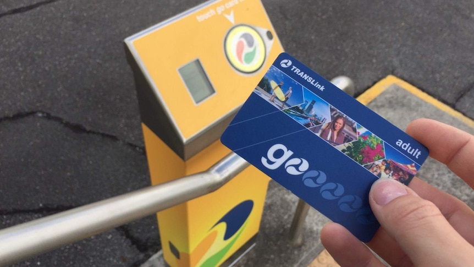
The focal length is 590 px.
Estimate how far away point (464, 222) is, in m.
0.320
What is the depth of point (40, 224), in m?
0.262
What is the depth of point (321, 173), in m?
0.288
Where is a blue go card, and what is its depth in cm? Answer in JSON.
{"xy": [321, 143], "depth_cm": 28.3}
